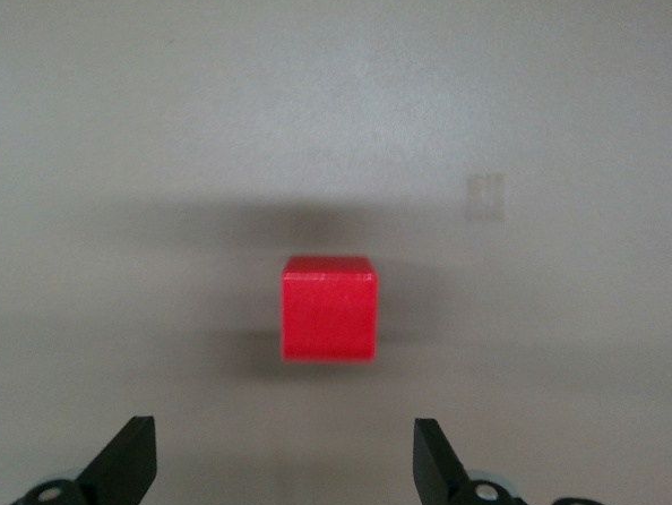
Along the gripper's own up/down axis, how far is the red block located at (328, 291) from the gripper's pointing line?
Looks like 43 mm up.
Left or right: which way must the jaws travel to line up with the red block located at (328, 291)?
From what I can see, right.
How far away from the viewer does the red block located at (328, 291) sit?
It's about 217 mm away.
